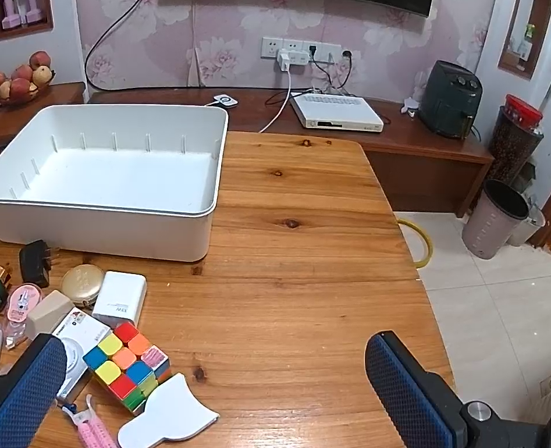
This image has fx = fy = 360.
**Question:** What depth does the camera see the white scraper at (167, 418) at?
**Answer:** 257 mm

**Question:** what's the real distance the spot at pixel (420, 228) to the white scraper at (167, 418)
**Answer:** 1448 mm

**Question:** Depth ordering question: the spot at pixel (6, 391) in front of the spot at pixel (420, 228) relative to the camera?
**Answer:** yes

